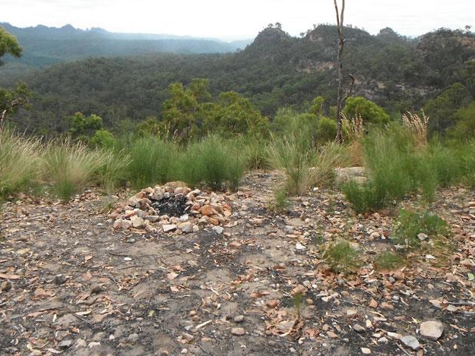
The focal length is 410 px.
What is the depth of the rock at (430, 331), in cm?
210.0
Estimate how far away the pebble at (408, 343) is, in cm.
202.5
